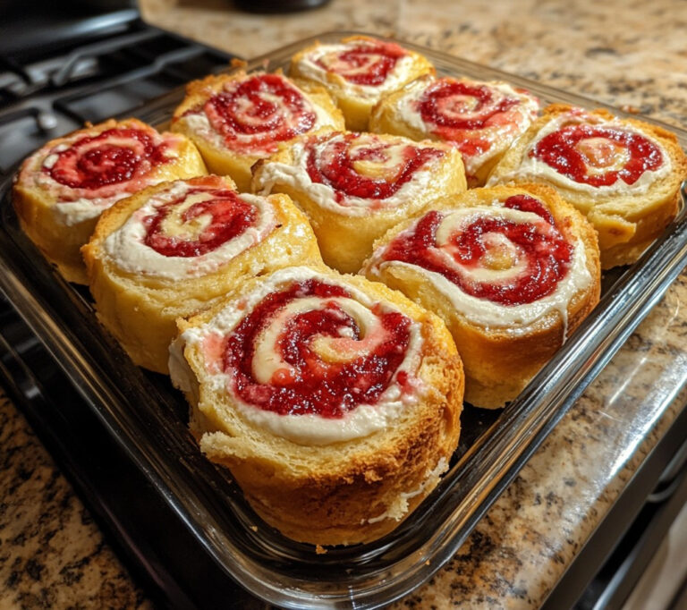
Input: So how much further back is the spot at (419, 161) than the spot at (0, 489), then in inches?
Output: 2.1
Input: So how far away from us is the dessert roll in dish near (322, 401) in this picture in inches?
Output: 11.0
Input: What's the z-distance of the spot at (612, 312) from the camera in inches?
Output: 12.8
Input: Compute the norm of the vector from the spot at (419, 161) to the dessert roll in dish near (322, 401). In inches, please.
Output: 4.8
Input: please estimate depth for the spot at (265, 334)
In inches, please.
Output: 11.6
